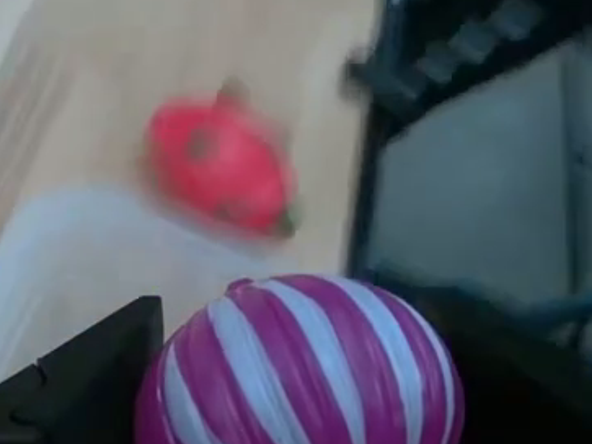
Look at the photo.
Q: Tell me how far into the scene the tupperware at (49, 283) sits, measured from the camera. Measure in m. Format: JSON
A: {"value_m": 0.194}
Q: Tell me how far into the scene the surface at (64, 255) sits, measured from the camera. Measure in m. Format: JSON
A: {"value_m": 0.199}
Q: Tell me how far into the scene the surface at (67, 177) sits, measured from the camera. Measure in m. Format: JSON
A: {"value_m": 0.207}
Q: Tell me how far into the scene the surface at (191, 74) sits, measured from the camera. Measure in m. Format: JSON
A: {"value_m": 0.254}
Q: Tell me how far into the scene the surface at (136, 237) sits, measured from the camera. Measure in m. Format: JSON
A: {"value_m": 0.218}
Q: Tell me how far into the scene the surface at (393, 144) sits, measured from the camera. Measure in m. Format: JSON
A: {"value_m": 0.326}
